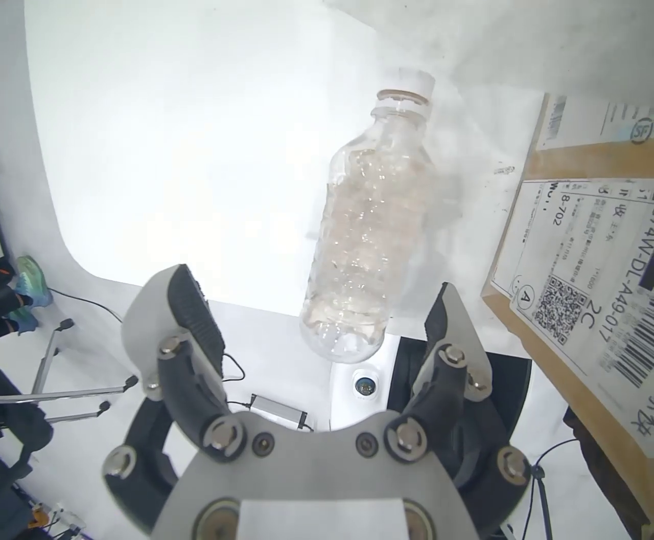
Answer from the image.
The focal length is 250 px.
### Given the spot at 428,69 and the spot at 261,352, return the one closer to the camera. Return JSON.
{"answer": "spot at 428,69"}

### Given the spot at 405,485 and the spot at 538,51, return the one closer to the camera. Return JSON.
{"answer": "spot at 405,485"}

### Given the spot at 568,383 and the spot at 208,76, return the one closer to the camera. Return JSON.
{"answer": "spot at 568,383"}

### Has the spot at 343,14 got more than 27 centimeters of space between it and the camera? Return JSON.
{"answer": false}

